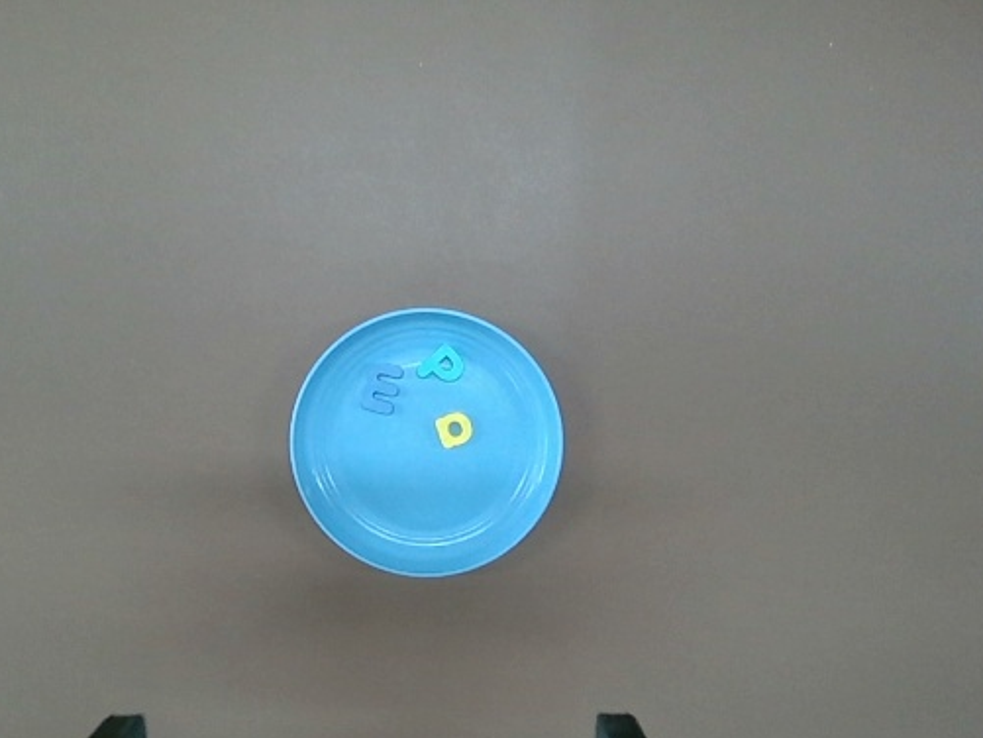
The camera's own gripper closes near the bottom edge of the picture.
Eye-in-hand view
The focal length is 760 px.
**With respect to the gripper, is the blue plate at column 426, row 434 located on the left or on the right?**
Looks like right.

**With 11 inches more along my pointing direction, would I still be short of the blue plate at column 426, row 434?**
Yes

